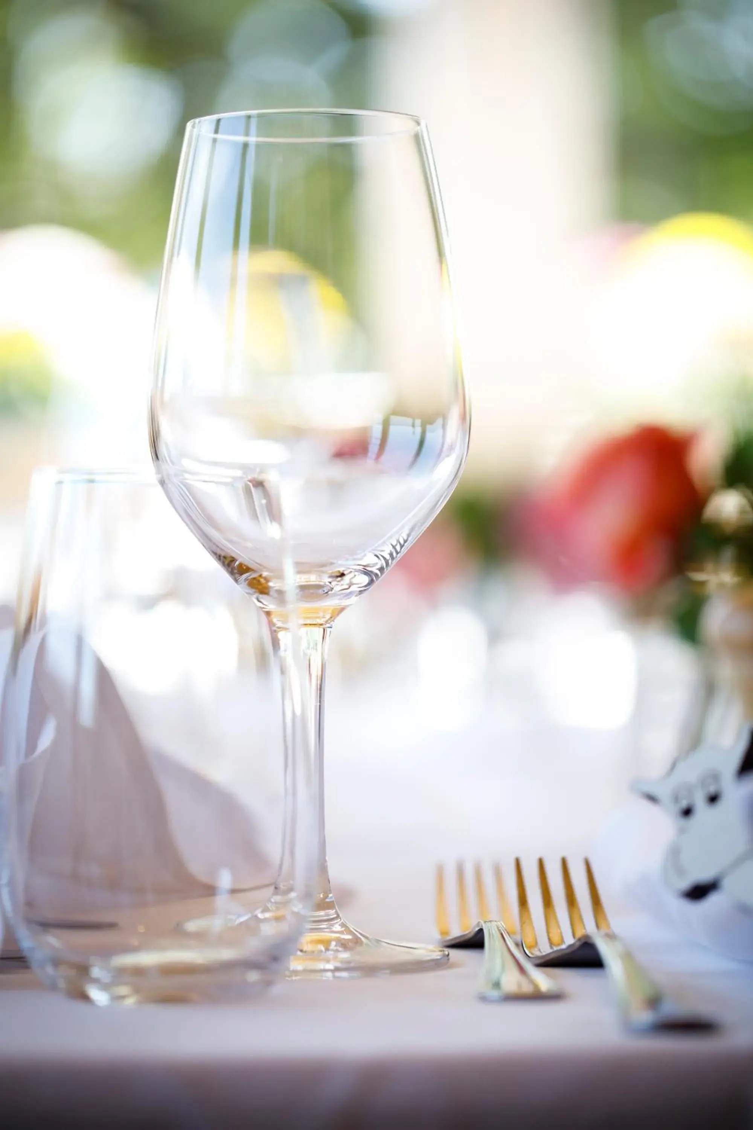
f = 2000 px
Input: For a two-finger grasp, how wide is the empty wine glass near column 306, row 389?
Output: The real width of the empty wine glass near column 306, row 389 is roughly 7.9 centimetres.
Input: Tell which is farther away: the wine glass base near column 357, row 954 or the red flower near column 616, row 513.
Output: Out of the wine glass base near column 357, row 954 and the red flower near column 616, row 513, the one further from the camera is the red flower.
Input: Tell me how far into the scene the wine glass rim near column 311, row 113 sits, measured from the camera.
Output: The distance from the camera to the wine glass rim near column 311, row 113 is 51.5 centimetres.
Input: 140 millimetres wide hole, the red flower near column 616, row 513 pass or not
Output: yes
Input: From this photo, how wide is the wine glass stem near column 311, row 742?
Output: Measured across, the wine glass stem near column 311, row 742 comes to 0.9 centimetres.
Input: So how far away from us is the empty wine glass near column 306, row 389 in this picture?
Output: The empty wine glass near column 306, row 389 has a depth from the camera of 50.9 centimetres.
